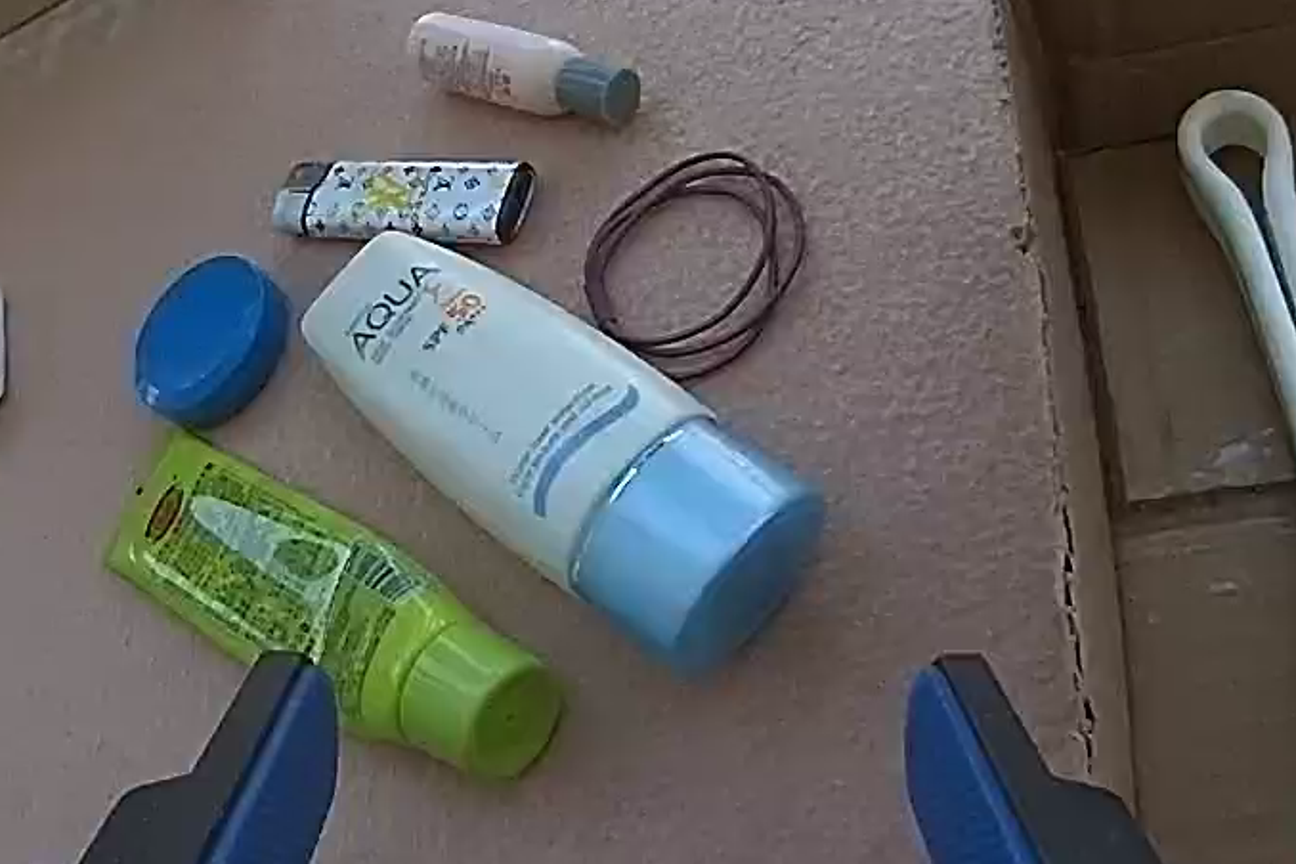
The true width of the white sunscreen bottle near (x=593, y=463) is 4.6 cm.
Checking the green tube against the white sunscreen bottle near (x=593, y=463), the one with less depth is the white sunscreen bottle.
